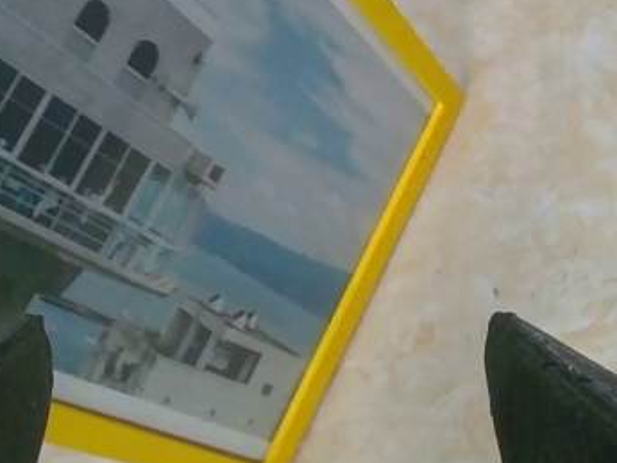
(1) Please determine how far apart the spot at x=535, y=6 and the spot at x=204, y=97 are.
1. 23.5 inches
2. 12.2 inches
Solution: 2
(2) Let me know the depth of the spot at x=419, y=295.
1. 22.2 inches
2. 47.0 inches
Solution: 1
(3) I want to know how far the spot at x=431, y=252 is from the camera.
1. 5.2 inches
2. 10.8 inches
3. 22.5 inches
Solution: 3
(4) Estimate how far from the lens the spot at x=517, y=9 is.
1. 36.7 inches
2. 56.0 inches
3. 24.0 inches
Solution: 3
